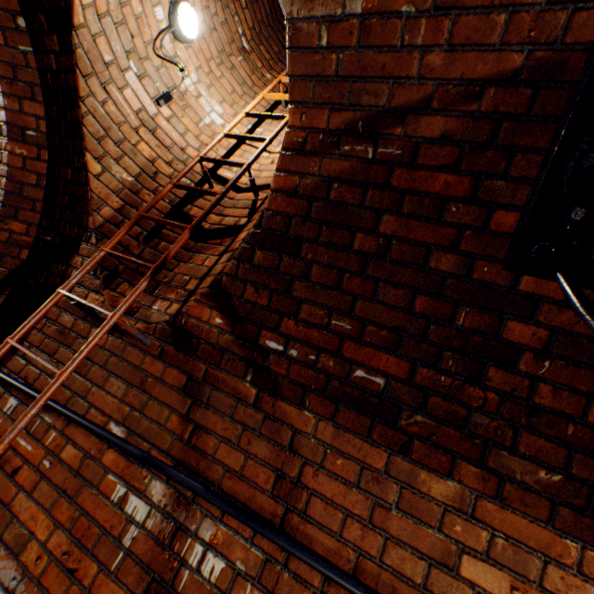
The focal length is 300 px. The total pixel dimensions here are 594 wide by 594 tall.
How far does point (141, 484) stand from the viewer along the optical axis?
4.57 feet

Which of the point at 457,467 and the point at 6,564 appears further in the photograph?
the point at 6,564

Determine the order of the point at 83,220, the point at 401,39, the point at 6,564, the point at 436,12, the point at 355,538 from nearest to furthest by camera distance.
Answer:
1. the point at 436,12
2. the point at 401,39
3. the point at 355,538
4. the point at 6,564
5. the point at 83,220

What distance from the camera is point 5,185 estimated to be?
6.51 ft

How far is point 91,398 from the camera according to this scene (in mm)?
1654

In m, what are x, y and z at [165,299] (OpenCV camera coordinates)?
(-0.80, 0.01, 1.80)

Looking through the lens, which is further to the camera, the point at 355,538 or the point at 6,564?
the point at 6,564

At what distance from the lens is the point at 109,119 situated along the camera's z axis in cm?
202

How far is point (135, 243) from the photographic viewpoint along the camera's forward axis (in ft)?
6.69

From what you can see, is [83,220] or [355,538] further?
[83,220]

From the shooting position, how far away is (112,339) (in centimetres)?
176

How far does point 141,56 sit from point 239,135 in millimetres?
850

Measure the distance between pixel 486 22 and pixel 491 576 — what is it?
181 cm

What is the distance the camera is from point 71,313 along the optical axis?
1.92m

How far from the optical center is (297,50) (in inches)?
47.6

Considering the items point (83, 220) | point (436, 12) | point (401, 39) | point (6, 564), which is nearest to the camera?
point (436, 12)

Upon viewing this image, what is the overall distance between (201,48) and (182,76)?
34cm

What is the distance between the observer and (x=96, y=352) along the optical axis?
177 cm

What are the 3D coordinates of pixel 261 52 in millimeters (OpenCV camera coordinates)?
(-358, -2451, 2977)

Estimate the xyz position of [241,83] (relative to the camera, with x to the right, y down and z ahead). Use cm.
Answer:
(-52, -201, 280)

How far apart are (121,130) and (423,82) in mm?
2018

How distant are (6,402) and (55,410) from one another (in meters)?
0.46

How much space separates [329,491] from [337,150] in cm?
142
